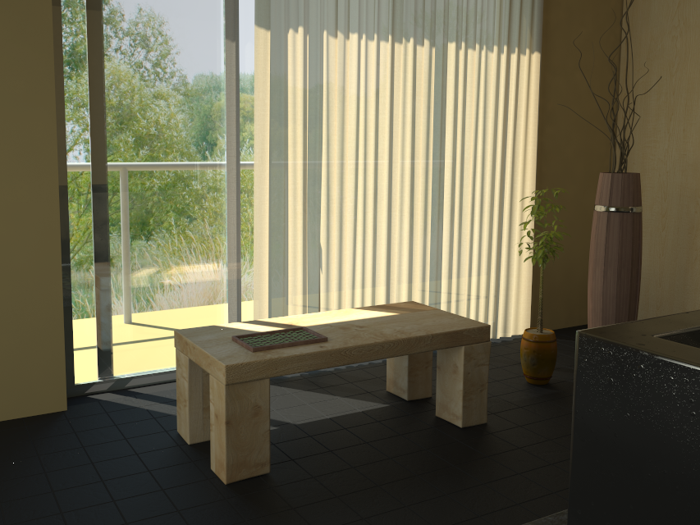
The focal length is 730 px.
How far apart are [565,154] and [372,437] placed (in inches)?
92.0

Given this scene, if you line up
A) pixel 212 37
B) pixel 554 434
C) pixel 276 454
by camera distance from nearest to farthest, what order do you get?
1. pixel 276 454
2. pixel 554 434
3. pixel 212 37

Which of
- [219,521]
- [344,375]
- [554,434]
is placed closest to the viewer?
[219,521]

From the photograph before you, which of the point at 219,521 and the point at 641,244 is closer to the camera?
the point at 219,521

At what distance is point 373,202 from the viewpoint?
363 centimetres

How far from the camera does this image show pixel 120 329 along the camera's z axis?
3.25 meters

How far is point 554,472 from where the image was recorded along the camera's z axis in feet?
8.29

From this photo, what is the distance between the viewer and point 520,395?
328cm

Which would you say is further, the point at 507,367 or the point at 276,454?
the point at 507,367

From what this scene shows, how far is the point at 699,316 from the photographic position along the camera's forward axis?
153 centimetres

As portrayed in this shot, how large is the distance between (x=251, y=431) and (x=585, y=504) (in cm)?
125

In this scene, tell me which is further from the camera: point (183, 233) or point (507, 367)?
point (507, 367)

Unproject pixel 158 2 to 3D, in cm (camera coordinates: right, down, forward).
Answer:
(-84, -115, 313)

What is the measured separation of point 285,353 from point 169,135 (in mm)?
1316

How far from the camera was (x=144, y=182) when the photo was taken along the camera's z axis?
10.5 feet

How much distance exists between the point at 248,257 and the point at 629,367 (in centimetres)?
247

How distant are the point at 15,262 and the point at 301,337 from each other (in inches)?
46.7

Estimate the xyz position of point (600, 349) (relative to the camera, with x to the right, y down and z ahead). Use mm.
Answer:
(456, 157, 1355)

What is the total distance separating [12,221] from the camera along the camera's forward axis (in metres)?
2.79

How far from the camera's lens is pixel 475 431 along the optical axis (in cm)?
287

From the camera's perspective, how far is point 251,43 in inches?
134

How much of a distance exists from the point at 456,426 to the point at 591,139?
90.4 inches

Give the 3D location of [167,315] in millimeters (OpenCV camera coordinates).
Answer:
(-845, 245, 3358)
